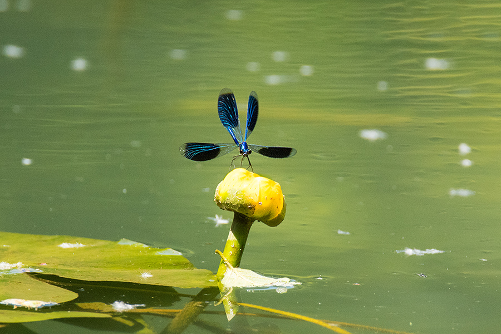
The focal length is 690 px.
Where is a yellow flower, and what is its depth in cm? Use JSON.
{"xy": [251, 196], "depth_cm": 32.0}
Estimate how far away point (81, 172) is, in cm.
58.2
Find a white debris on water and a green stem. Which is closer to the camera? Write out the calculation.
White debris on water: pixel (419, 251), depth ≈ 43.2 cm
Green stem: pixel (235, 242), depth ≈ 33.9 cm
Comparison: 33.9 < 43.2
Closer: green stem
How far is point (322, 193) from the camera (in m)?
0.556
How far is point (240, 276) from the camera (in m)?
0.333
